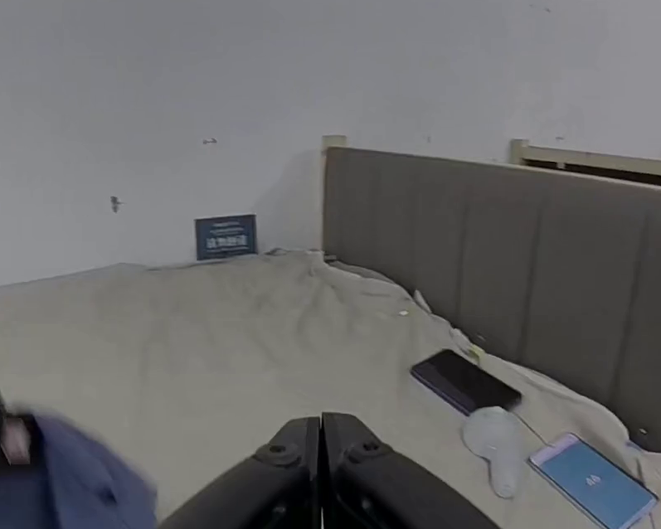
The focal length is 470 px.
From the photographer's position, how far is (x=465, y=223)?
748mm

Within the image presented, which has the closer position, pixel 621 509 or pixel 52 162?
pixel 621 509

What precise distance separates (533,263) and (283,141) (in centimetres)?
90.3

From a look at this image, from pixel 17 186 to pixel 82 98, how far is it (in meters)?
0.294

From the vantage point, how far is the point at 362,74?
137.2cm

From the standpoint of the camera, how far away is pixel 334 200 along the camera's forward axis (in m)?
1.238

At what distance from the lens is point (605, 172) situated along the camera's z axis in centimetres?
140.5

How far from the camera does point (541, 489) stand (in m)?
0.447

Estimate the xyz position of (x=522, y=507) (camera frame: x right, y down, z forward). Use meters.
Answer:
(0.197, 0.256, 0.426)

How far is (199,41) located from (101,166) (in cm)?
43.0

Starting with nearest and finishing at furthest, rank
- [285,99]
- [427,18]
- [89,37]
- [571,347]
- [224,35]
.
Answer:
[571,347]
[89,37]
[224,35]
[285,99]
[427,18]

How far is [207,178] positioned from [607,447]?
113.8cm

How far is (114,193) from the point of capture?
117.1cm

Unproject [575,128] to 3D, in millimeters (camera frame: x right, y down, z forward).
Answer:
(1087, -580, 1837)

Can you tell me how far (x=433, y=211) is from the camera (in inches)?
32.70

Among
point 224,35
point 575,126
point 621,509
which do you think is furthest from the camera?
point 575,126

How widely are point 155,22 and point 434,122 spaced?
950 mm

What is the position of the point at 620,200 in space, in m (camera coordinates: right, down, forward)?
(0.339, -0.068, 0.479)

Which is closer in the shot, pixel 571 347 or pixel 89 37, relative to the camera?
pixel 571 347

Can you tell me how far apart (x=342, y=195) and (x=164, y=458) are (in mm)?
826

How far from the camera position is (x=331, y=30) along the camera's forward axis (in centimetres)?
129.3

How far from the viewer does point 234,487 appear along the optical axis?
77 mm

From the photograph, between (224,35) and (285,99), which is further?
(285,99)
